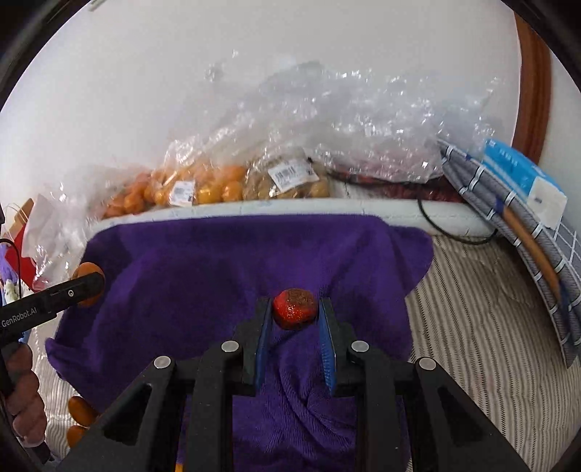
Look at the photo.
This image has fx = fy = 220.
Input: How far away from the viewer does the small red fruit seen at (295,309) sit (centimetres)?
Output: 10.7 cm
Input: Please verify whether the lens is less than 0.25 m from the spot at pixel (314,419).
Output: yep
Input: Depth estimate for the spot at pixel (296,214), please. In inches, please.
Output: 7.9 in
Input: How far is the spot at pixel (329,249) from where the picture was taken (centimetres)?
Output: 18.7 cm
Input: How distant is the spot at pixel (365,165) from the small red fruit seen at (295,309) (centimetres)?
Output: 18.1 cm
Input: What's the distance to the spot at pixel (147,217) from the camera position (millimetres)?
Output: 239 mm
